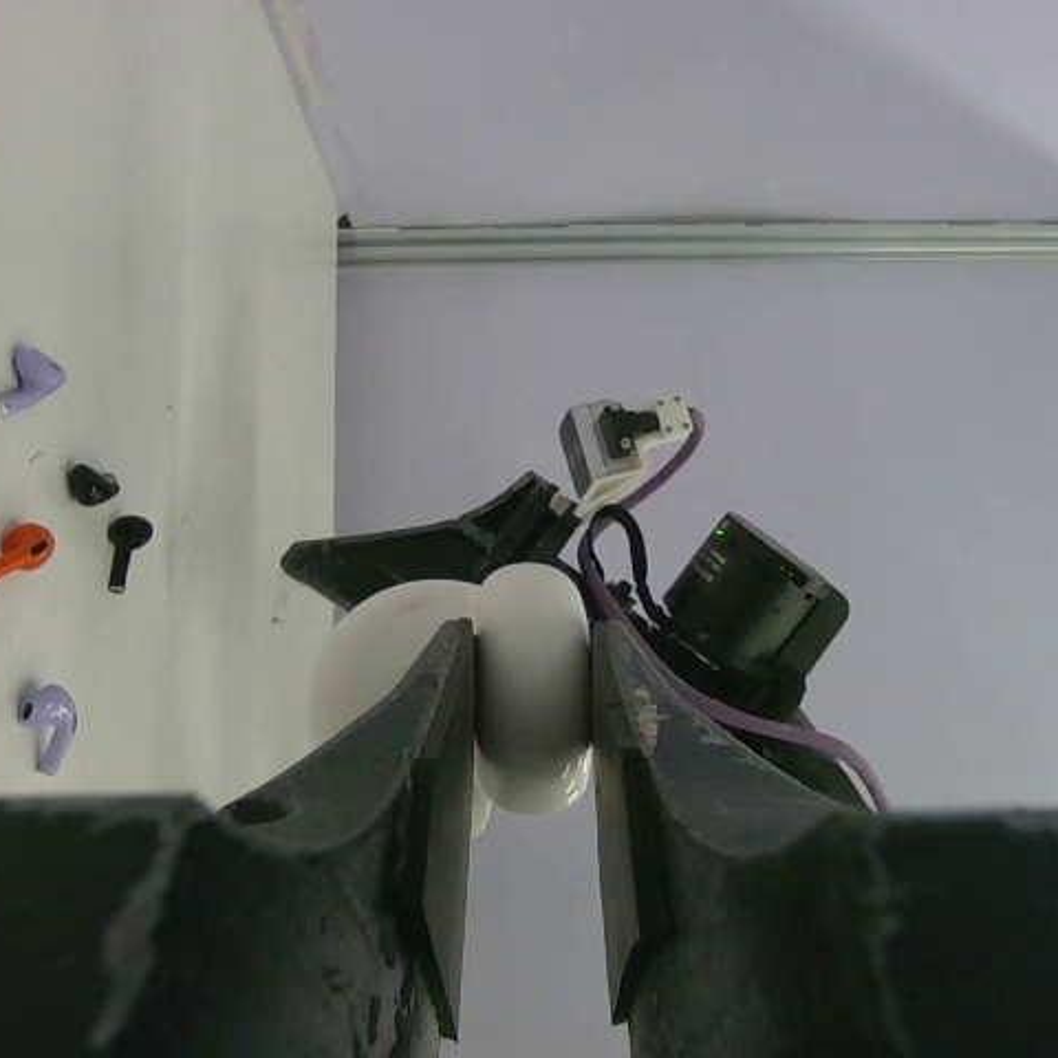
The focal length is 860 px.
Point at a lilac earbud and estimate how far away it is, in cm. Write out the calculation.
Position in the image: (40, 375)
Edges: (18, 411), (44, 355)
Span in pixels = sqrt((44 - 18)^2 + (411 - 355)^2) = 62 px
Actual span ≈ 2.2 cm
Distance from the camera = focal length * actual span / span in pixels = 860 * 2.2 / 62 = 30.5 cm
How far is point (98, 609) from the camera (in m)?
0.344
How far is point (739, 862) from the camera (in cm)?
5.1
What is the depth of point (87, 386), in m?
0.340
